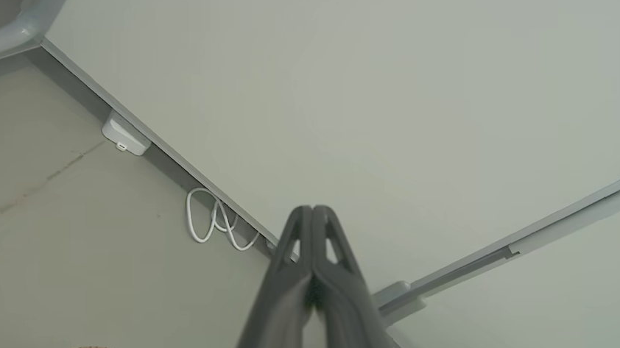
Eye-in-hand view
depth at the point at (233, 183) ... 81 cm
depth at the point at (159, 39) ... 66 cm
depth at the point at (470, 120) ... 68 cm
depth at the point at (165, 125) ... 75 cm
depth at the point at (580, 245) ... 80 cm
